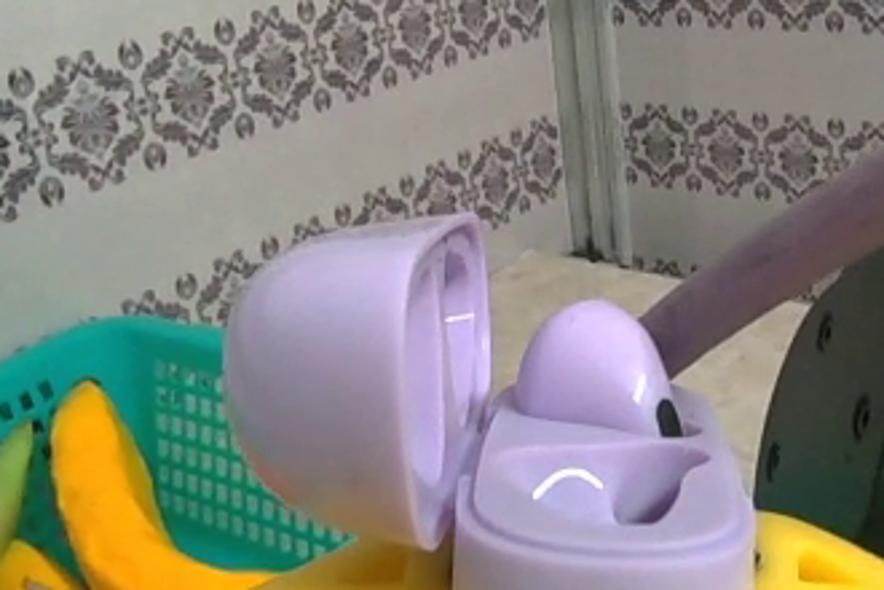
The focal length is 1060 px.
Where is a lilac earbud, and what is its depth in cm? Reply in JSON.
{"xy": [590, 363], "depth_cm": 8.8}
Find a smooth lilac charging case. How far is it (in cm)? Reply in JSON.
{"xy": [601, 569], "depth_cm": 6.1}
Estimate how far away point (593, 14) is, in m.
0.828
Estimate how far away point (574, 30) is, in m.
0.834
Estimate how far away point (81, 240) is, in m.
0.541
